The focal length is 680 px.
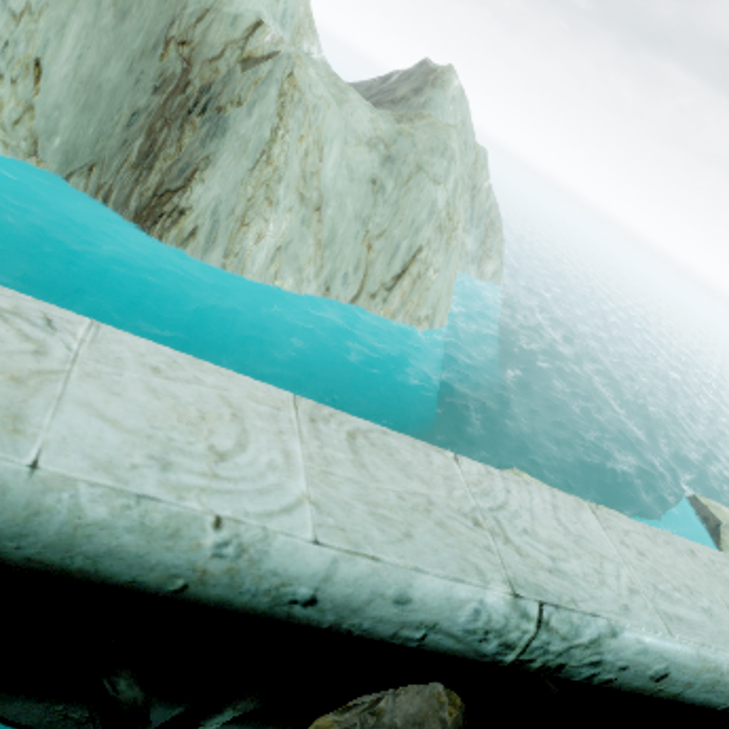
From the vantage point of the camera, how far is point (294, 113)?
20020 mm

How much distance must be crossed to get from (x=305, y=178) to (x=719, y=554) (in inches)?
813

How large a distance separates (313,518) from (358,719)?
5.23 meters

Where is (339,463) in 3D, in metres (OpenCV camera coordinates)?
(-0.03, 0.14, 0.95)

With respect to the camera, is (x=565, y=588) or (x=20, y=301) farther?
(x=565, y=588)

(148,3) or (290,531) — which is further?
(148,3)

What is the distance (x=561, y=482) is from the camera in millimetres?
51622

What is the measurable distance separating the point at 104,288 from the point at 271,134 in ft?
21.2

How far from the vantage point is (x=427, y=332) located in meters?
26.1

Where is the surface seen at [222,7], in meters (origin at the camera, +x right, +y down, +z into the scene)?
(-3.89, -10.01, 19.51)

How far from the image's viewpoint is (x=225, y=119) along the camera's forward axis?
19.5 m

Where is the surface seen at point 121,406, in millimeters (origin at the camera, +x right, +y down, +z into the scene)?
(-282, 51, 818)

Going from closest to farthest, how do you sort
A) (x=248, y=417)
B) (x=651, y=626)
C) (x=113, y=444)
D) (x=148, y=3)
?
(x=113, y=444), (x=248, y=417), (x=651, y=626), (x=148, y=3)

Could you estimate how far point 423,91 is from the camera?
3355 centimetres

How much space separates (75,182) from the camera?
19.7m

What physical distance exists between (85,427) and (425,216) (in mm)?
24247

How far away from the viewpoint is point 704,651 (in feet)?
3.42

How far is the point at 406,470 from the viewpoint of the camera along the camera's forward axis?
1.04 m

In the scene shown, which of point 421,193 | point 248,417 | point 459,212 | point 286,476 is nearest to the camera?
point 286,476

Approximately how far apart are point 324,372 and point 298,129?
795 cm

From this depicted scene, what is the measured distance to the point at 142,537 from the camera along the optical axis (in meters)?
0.70

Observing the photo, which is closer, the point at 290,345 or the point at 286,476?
the point at 286,476

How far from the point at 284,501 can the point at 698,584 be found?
88 cm
